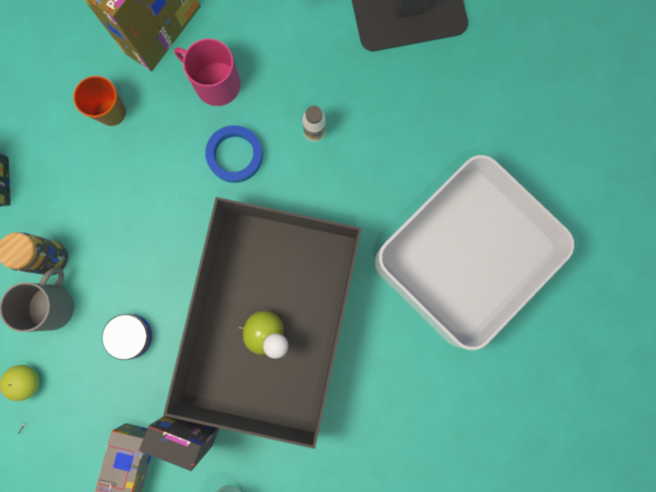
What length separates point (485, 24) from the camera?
1220mm

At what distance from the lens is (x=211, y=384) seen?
1131mm

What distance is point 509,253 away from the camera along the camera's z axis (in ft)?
3.819

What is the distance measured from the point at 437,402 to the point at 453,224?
1.111 feet

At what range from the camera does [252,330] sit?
3.511 ft

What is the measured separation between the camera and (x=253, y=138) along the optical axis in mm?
1165

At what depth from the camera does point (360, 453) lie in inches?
44.18

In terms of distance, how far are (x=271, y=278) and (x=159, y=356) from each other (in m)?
0.255

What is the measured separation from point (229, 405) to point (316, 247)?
338mm

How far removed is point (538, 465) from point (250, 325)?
1.945 ft

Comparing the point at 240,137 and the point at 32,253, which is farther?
the point at 240,137

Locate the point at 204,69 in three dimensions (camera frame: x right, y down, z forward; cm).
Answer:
(-24.5, -35.0, 120.0)

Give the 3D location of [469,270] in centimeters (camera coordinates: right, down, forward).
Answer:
(27.1, 4.6, 116.0)

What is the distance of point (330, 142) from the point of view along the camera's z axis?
3.903 ft

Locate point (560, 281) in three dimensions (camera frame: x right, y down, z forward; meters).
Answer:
(0.446, 0.068, 1.162)

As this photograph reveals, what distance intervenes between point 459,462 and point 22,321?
2.758ft

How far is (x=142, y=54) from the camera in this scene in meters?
1.130

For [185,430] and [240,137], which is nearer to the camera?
[185,430]

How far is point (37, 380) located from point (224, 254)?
15.98 inches

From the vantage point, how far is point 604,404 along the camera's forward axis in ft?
3.727

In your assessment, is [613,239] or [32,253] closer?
[32,253]
